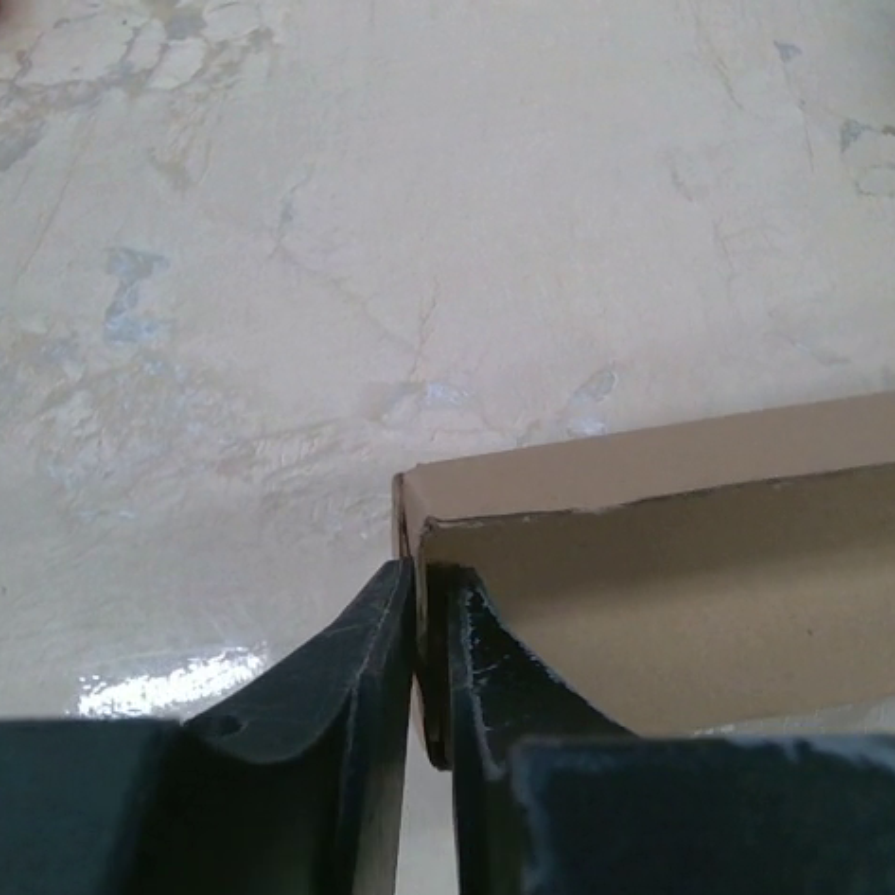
how far from the plain brown cardboard mailer box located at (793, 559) are the gripper tips right now
A) 0.037 m B) 0.079 m
=> B
